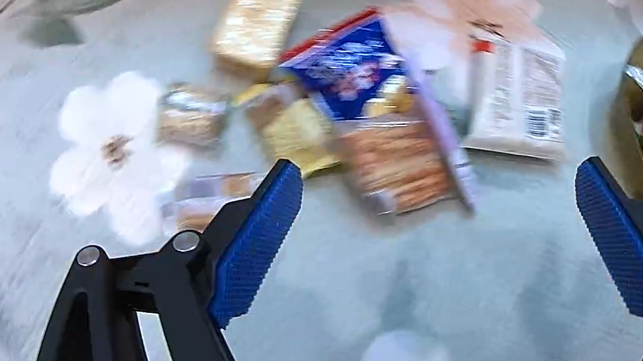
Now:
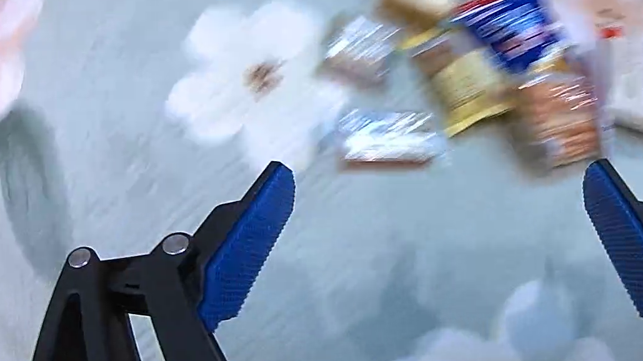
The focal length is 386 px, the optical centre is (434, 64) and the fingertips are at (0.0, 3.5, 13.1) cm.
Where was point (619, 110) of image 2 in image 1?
[485, 139]
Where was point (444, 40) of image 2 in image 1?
[272, 93]
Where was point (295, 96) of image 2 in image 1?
[144, 166]
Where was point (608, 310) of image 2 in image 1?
[485, 358]
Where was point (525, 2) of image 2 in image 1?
[359, 36]
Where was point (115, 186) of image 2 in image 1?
[24, 259]
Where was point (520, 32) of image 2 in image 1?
[351, 72]
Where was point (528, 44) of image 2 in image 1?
[360, 85]
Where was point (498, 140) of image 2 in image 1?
[333, 193]
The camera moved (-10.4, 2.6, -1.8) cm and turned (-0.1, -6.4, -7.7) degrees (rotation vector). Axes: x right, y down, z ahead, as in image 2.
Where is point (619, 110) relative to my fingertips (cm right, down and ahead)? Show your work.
Same point in image 1: (485, 139)
Lens distortion: too large to triangulate
Depth by eye: about 32.8 cm
Right of the camera: about 17.2 cm
Down from the camera: about 4.3 cm
Offset = (right, down, depth) - fingertips = (17.2, 4.3, 32.8) - (0.0, 3.5, 13.1) = (17.2, 0.8, 19.7) cm
Would closing now pinch that exact spot? no
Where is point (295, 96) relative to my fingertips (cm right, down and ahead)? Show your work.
Same point in image 1: (144, 166)
Lens distortion: too large to triangulate
Depth by eye: about 27.0 cm
Right of the camera: about -10.2 cm
Down from the camera: about 2.4 cm
Offset = (right, down, depth) - fingertips = (-10.2, 2.4, 27.0) - (0.0, 3.5, 13.1) = (-10.2, -1.1, 13.9) cm
Would closing now pinch that exact spot? no
